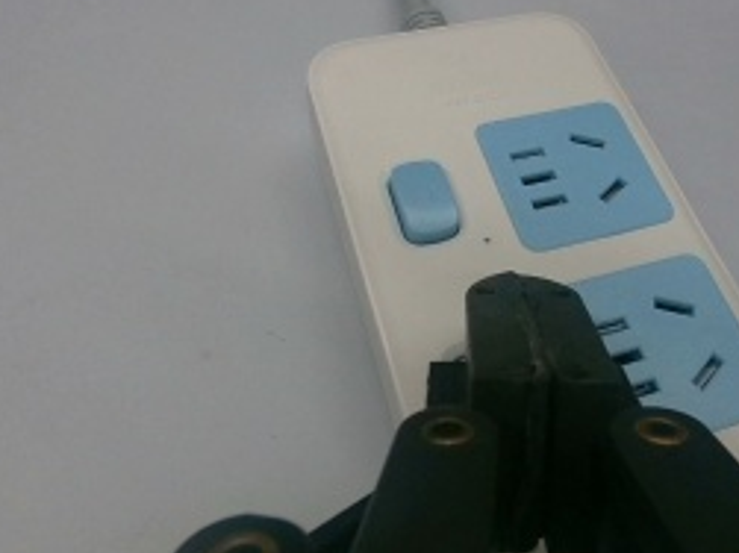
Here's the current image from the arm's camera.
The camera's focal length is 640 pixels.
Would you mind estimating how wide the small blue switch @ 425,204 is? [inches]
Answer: ~0.5 inches.
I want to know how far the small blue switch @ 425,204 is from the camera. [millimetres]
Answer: ~125 millimetres.
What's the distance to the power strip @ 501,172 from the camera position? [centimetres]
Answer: ~13.4 centimetres.
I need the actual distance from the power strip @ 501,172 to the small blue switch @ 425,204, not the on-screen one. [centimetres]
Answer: ~2.0 centimetres.
